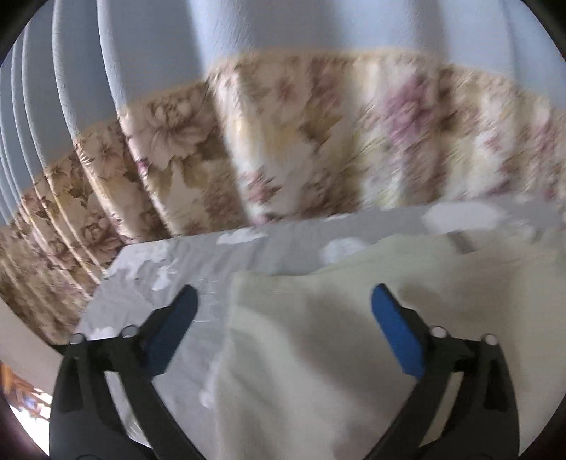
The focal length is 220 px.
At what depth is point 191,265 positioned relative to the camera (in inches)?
11.80

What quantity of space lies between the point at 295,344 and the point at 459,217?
31.3cm

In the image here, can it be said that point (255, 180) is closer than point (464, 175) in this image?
Yes

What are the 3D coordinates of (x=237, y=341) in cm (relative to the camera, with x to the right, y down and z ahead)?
(-3.7, 9.5, 16.0)

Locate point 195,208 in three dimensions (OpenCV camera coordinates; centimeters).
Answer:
(-16.4, -3.5, 39.0)

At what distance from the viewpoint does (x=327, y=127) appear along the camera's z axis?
33.7 centimetres

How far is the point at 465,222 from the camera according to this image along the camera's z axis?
0.826ft

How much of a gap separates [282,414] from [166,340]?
0.10 meters

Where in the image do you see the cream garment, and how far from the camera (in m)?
(353, 354), 0.130 m

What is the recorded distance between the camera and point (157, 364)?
6.3cm

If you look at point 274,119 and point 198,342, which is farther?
point 274,119

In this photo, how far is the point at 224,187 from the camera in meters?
0.43

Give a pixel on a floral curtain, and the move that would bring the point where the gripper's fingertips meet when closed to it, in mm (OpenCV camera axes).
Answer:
(318, 148), offset (58, -162, 208)

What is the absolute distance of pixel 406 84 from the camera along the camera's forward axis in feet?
0.78

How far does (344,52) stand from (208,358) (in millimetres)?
451

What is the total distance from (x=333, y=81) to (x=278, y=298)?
0.33 m

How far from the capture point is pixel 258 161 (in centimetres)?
28.4

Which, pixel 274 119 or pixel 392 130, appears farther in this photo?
pixel 392 130

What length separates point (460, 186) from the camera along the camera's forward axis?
1.240 feet
